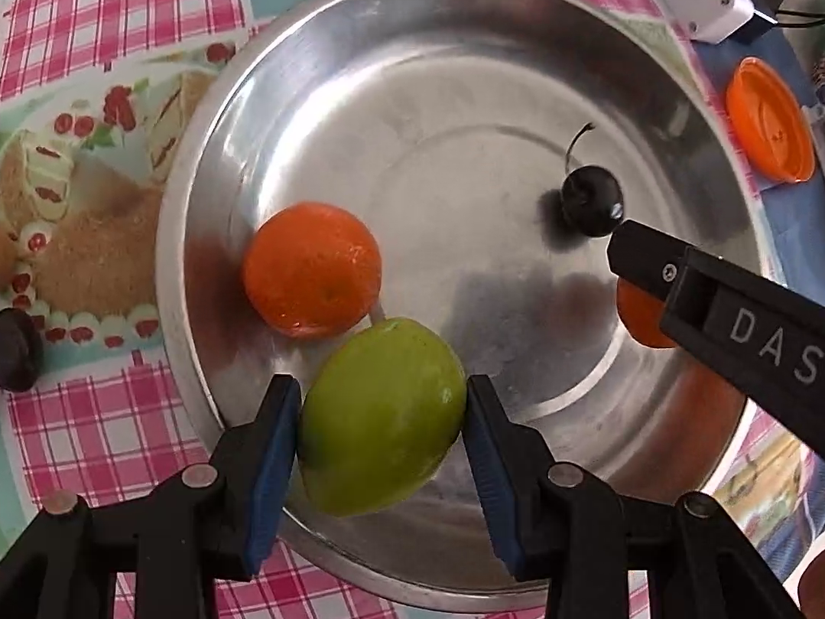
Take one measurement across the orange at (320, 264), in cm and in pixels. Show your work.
True size ≈ 3.8 cm
Opposite edges: (258, 313), (367, 228)
Size in pixels = √((367 − 258)² + (313 − 228)²) = 138 px
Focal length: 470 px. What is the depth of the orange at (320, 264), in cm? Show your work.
Distance from the camera = focal length × true size ÷ size in pixels = 470 × 3.8 ÷ 138 = 12.9 cm
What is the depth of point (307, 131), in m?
0.162
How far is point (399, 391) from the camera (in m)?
0.099
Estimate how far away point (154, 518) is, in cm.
6.1
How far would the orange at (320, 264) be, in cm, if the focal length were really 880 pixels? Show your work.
Distance from the camera = focal length × true size ÷ size in pixels = 880 × 3.8 ÷ 138 = 24.2 cm
